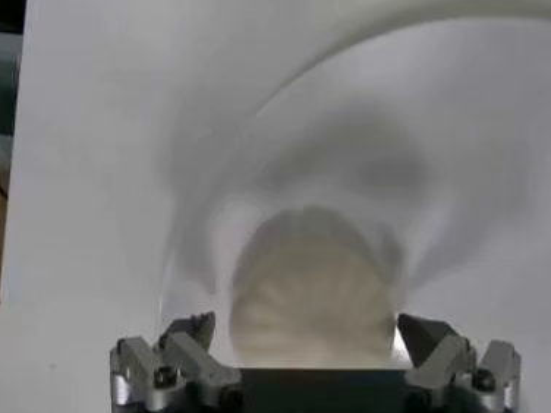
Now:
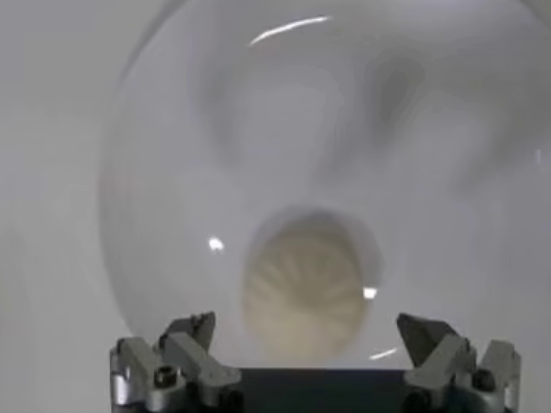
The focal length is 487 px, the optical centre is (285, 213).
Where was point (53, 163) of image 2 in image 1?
[101, 331]
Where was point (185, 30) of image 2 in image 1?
[246, 158]
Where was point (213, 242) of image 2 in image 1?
hidden
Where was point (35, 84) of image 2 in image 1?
[72, 240]
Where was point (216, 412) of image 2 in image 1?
on the gripper
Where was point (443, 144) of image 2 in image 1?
out of view
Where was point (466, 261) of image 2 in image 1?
out of view
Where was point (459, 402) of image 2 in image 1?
on the gripper
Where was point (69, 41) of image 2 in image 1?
[106, 185]
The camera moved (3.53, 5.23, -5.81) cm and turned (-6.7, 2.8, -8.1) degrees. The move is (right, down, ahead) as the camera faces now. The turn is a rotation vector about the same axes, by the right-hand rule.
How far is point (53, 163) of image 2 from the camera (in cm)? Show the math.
Match in image 1: (101, 331)
Lens distortion: small
Without the rotation = (101, 331) rotated by (6.7, -2.8, 8.1) degrees = (66, 245)
Shift in y = 245 - 163 = 82 px
Pixels from centre = 245 - 213 = 32 px
Depth = (focal length · move down - pixels from centre · move ahead) / shift = (487 · 5.23 - 32 · (-5.81)) / 82 = (2547.01 - (-185.92)) / 82 = 2732.93 / 82 = 33.3 cm
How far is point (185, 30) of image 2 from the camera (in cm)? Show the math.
Match in image 1: (246, 158)
Lens distortion: small
Without the rotation = (246, 158) rotated by (6.7, -2.8, 8.1) degrees = (233, 92)
Shift in y = 92 - 30 = 62 px
Pixels from centre = 92 - 213 = -121 px
Depth = (focal length · move down - pixels from centre · move ahead) / shift = (487 · 5.23 - (-121) · (-5.81)) / 62 = (2547.01 - 703.01) / 62 = 1844 / 62 = 29.7 cm
